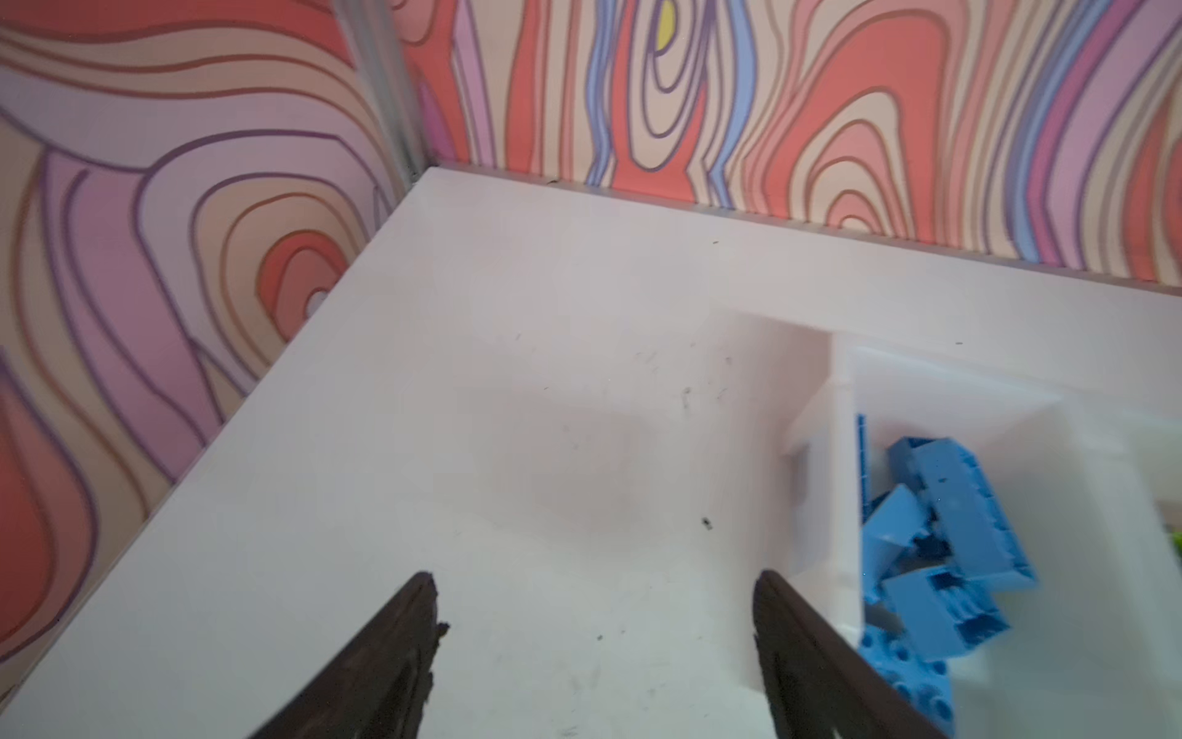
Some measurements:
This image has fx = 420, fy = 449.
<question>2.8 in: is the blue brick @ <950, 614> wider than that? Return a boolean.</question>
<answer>False</answer>
